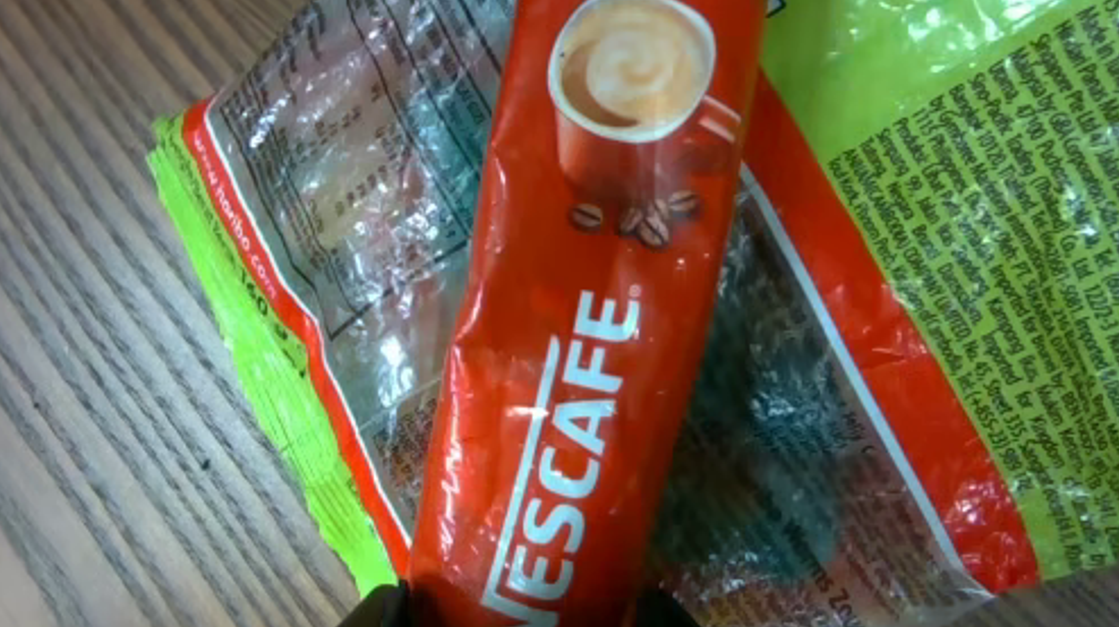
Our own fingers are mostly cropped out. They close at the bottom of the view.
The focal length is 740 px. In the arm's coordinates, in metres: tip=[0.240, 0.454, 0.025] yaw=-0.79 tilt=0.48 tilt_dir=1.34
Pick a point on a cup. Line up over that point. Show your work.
Cup: at (646, 127)
Spot straight below the gripper: (519, 620)
Offset right in the image: about 0.017 m
Offset up in the image: about 0.061 m
Image right, in the arm's axes = (cos(yaw), sin(yaw)) = (cos(-0.79), sin(-0.79)) = (0.704, -0.710)
Image up, in the arm's axes = (-sin(yaw), cos(yaw)) = (0.710, 0.704)
Move = offset right * image right + offset up * image up = 0.017 * (0.704, -0.710) + 0.061 * (0.710, 0.704) = (0.055, 0.031) m
Target = tip + move = (0.240, 0.454) + (0.055, 0.031) = (0.295, 0.485) m
Distance to move = sqrt(0.055^2 + 0.031^2) = 0.063 m
Lined up before the move (within 0.02 m)? 0.063 >= 0.02, so no
